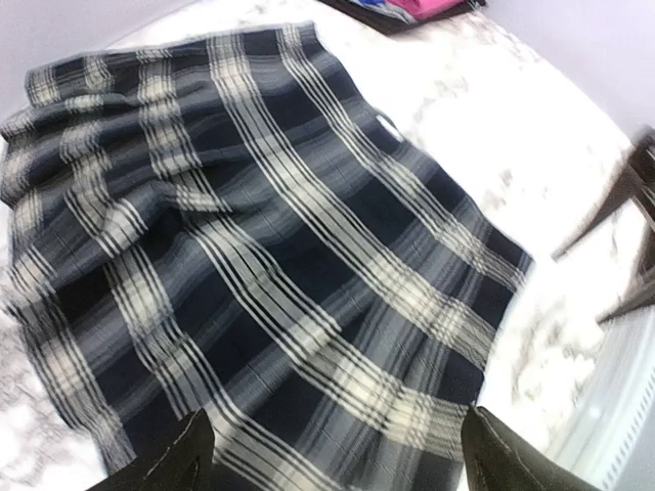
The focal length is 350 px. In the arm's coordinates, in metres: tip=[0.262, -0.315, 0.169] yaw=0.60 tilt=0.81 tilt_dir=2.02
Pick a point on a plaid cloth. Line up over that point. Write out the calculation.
Plaid cloth: pixel (237, 251)
Where the gripper would land: (310, 404)
Error right in the image ≈ -0.053 m
Error up in the image ≈ 0.109 m
Image right, in the arm's axes = (cos(yaw), sin(yaw)) = (cos(0.60), sin(0.60)) = (0.825, 0.565)
Image up, in the arm's axes = (-sin(yaw), cos(yaw)) = (-0.565, 0.825)
Move = error right × image right + error up × image up = -0.053 × (0.825, 0.565) + 0.109 × (-0.565, 0.825) = (-0.105, 0.060) m
Goal = tip + move = (0.262, -0.315) + (-0.105, 0.060) = (0.157, -0.255) m
Length of the move = √((-0.105)² + 0.060²) = 0.121 m
Lined up before moving (within 0.02 m)? 0.121 ≥ 0.02, so no
